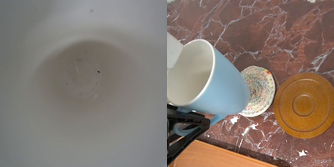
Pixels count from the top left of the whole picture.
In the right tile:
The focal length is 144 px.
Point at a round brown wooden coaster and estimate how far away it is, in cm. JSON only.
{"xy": [305, 105], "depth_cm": 25.1}
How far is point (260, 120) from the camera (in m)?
0.290
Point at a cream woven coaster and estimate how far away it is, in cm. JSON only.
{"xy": [259, 94], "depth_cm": 29.6}
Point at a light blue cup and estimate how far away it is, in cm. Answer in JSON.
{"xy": [209, 79], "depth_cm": 15.7}
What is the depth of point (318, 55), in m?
0.268
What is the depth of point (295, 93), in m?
0.263
